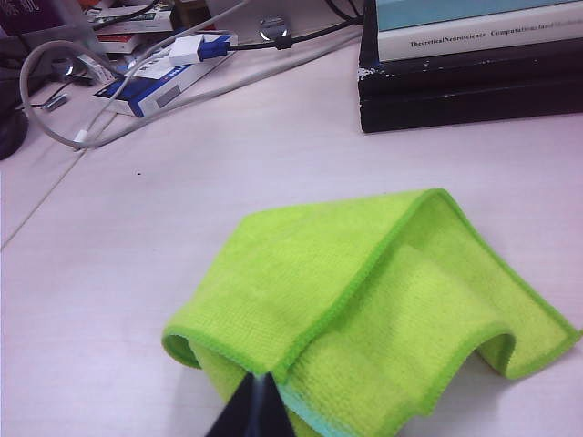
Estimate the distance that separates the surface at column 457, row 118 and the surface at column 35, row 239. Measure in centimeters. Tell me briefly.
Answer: The surface at column 457, row 118 and the surface at column 35, row 239 are 39.0 cm apart.
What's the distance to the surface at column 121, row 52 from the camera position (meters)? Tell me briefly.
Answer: The surface at column 121, row 52 appears at a camera distance of 0.666 m.
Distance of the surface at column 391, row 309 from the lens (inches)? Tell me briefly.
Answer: The surface at column 391, row 309 has a depth from the camera of 7.7 in.
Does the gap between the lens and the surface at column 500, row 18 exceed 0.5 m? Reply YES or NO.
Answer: NO.
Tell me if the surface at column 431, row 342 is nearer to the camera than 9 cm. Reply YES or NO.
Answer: NO.
